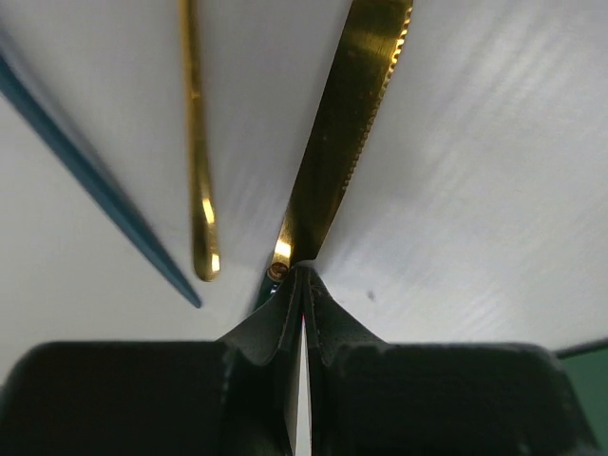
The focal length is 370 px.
Is the camera closer to the spot at pixel x=363, y=437 than to the spot at pixel x=416, y=31? (yes/no)
Yes
For this image, determine the depth of the spot at pixel x=266, y=52.
Around 89mm
Report the depth value at the spot at pixel x=346, y=159.
Around 105mm
Estimate the distance from the camera to the spot at pixel x=171, y=43.
Around 92mm
